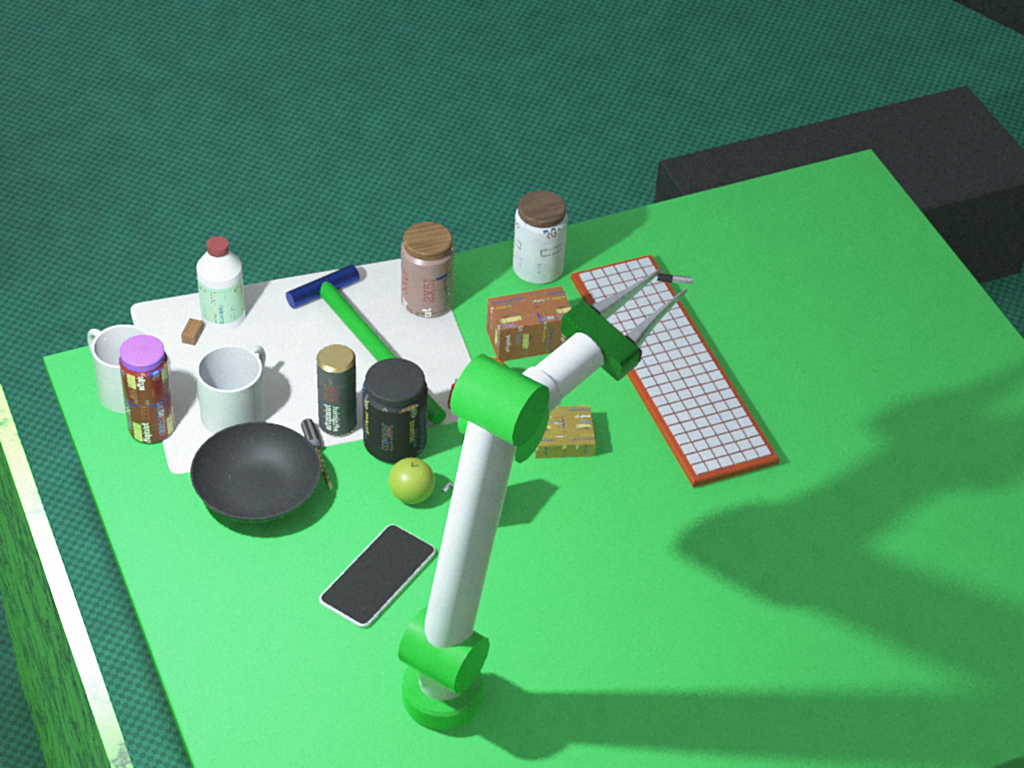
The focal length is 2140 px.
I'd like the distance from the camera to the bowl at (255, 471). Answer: 288 cm
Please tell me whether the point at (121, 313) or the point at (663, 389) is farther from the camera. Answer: the point at (121, 313)
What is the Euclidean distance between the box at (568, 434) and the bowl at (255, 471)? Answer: 43 cm
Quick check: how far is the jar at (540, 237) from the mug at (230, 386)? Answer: 50 cm
